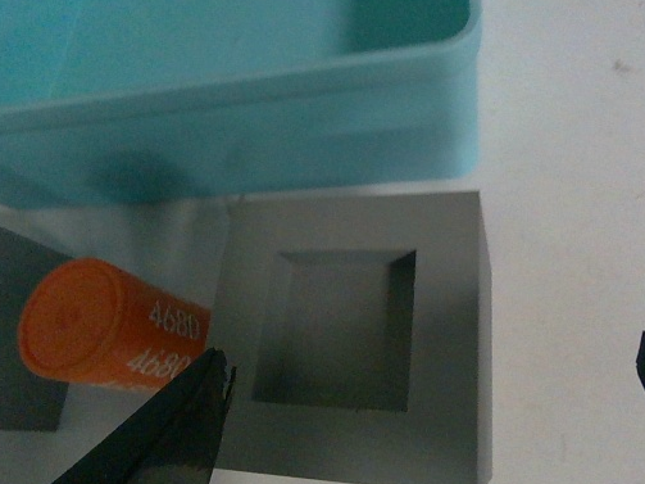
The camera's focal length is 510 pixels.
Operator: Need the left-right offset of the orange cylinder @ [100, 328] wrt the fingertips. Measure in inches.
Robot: It's 4 in to the left.
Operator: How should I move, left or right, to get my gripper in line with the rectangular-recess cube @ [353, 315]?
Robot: Left, I think.
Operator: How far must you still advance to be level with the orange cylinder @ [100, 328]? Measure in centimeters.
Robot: 7 cm forward.
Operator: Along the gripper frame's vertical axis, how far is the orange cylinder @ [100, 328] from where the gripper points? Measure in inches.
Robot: Go 2 in down.
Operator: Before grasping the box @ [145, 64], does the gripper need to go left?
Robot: Yes
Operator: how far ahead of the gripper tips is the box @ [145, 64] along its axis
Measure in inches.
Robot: About 12 in.
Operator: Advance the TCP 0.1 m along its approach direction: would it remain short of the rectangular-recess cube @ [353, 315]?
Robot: No
